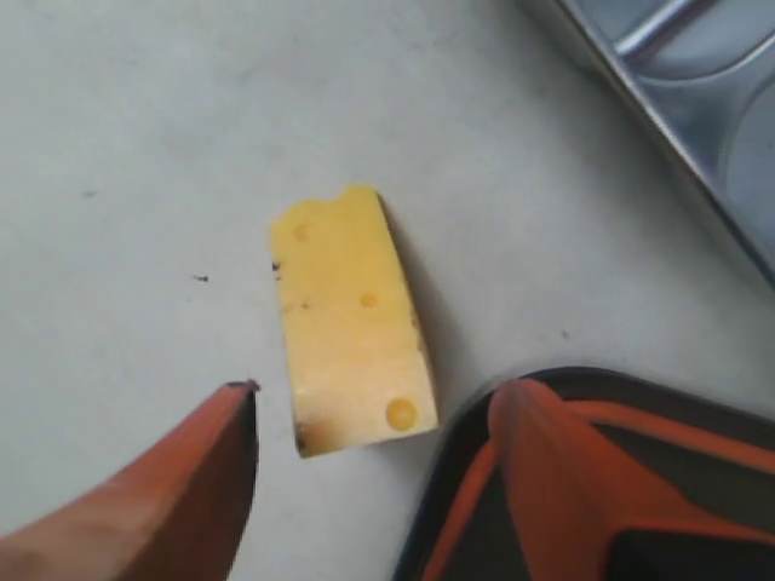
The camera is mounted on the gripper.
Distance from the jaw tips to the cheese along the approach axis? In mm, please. 26 millimetres
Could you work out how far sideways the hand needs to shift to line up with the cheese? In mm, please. Left 6 millimetres
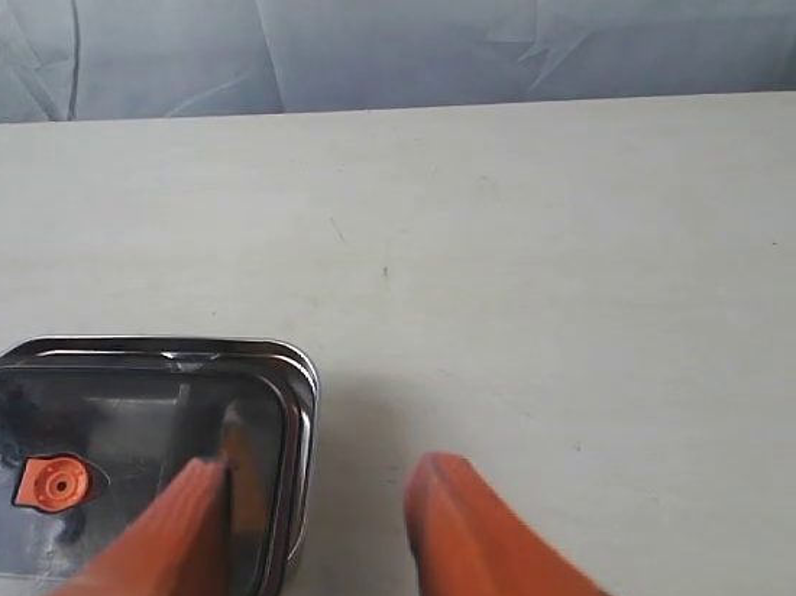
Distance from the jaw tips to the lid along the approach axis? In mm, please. 260 millimetres
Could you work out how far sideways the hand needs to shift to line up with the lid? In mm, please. Left 158 millimetres
